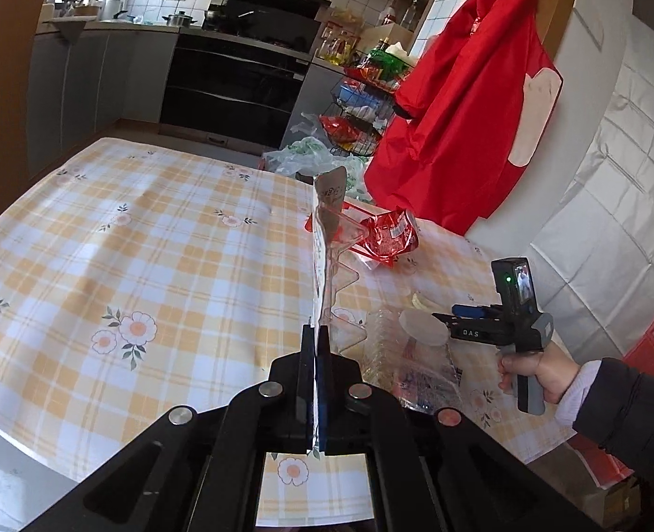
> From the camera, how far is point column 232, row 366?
0.252 m
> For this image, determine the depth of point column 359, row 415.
0.077 m
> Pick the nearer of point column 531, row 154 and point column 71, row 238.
point column 71, row 238
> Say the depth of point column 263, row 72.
1.518 m
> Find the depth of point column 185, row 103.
1.551 m
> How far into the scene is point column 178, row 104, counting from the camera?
1.544 m
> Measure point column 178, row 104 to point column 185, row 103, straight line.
0.053 m
